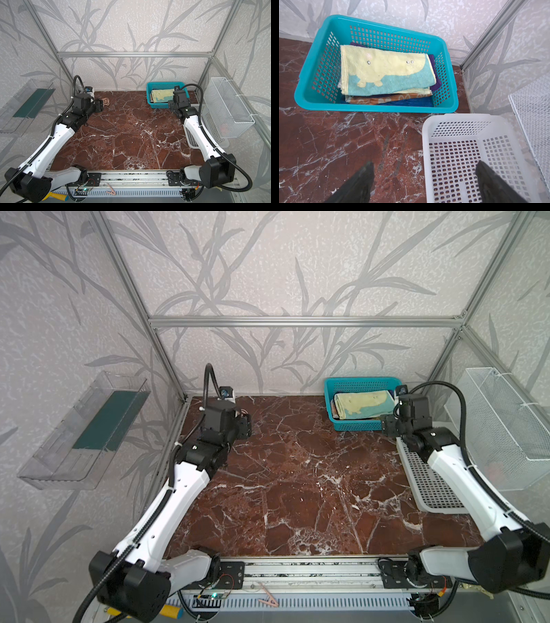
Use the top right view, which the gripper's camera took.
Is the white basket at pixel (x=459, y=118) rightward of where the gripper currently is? yes
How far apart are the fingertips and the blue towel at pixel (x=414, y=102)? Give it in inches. 11.8 inches
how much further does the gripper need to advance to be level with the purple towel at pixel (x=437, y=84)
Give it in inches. 11.8 inches
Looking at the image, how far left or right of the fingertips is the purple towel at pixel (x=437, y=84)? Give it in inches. right by 1.9 inches
